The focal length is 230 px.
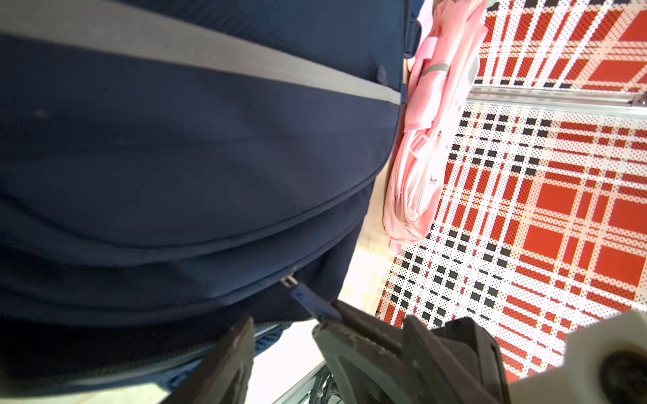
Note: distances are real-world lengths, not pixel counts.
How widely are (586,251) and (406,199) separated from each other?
1.782 ft

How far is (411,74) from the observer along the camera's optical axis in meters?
0.35

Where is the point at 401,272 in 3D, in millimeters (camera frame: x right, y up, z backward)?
(253, -228, -758)

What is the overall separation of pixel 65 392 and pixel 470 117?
0.92 metres

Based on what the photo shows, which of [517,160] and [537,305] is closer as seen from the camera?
[537,305]

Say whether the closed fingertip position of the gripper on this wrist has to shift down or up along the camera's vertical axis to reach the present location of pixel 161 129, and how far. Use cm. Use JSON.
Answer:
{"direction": "up", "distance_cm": 6.8}

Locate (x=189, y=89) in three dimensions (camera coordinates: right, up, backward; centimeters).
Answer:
(-3.7, 2.8, -6.1)

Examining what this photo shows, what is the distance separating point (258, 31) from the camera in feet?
0.24

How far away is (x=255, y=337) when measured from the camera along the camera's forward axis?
12.5 cm

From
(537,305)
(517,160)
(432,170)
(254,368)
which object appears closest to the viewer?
(254,368)

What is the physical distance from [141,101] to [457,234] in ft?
2.62

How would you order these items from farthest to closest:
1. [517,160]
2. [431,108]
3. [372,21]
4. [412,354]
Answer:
[517,160], [431,108], [372,21], [412,354]

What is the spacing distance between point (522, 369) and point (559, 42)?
0.74 metres

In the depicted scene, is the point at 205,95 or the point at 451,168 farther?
the point at 451,168

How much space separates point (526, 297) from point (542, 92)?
0.53 m

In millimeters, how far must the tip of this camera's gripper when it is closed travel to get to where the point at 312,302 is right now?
27

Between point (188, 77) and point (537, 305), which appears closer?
point (188, 77)

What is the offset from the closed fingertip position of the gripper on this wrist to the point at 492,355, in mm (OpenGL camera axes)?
(97, -35, -36)

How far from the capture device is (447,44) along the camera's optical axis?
316 millimetres

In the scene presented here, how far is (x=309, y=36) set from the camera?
91 mm

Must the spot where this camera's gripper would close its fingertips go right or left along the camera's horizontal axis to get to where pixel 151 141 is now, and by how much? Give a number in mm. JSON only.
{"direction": "left", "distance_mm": 46}

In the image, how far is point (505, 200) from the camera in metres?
0.66

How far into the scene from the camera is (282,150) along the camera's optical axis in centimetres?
9.5

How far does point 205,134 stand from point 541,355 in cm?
85.5

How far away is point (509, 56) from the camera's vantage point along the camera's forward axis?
0.59 m

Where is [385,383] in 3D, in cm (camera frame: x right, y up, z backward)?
(2.7, -7.9, -10.3)

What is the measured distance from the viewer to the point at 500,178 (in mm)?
674
